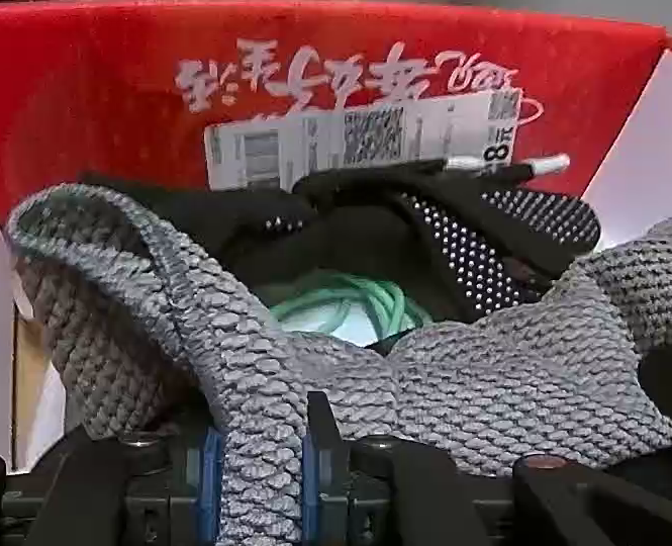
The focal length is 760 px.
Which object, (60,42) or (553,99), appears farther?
(553,99)

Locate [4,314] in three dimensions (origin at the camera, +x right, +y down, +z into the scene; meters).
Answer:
(-0.120, 0.016, 0.256)

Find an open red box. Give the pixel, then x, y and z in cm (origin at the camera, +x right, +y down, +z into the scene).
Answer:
[88, 71], at (-8.2, -6.7, 23.7)

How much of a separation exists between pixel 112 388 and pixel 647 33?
0.26m

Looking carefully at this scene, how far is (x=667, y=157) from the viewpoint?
0.29 metres

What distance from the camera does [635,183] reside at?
1.019 feet

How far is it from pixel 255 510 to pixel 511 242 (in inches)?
6.00

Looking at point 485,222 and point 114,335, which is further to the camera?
point 485,222

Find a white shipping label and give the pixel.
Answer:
(361, 137)

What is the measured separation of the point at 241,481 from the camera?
107 mm

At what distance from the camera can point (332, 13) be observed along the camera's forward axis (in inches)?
9.75

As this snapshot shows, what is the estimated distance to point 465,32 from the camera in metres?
0.27

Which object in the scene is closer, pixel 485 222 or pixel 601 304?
pixel 601 304

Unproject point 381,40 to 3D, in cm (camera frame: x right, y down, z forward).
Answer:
(1.7, -8.2, 26.0)

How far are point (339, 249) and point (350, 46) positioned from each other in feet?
0.26

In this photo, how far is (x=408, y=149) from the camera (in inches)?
11.64

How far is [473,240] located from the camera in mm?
233

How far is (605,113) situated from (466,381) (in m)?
0.20

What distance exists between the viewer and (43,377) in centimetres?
25.9

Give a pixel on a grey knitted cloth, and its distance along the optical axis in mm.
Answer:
(366, 362), 157 mm
